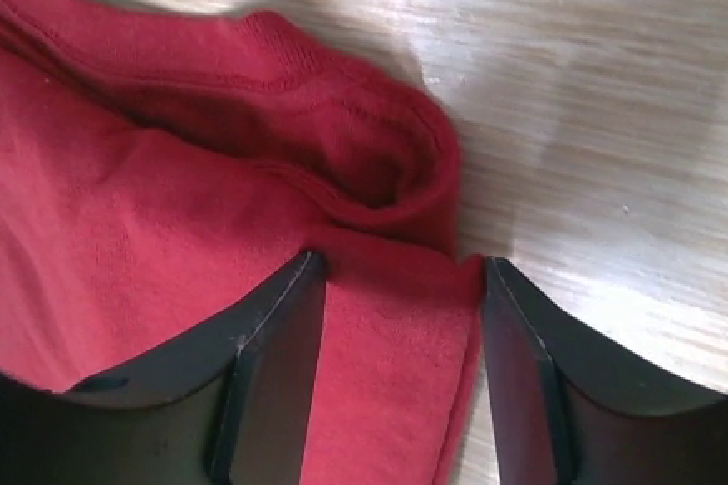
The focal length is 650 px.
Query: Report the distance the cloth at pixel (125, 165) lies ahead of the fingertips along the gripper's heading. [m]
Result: 0.027
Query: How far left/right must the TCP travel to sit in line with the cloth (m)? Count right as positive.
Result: -0.069
